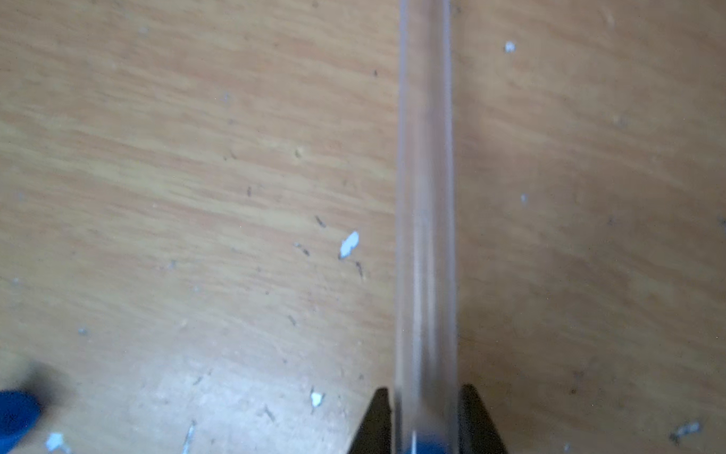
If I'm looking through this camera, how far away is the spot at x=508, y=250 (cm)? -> 9.8
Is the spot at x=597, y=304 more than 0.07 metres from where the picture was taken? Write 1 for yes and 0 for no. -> 1
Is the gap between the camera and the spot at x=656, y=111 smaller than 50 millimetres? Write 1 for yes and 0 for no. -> 0
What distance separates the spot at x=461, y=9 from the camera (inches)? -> 3.9
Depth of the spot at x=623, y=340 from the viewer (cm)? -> 9.2
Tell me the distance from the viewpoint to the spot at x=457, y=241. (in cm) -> 10.0
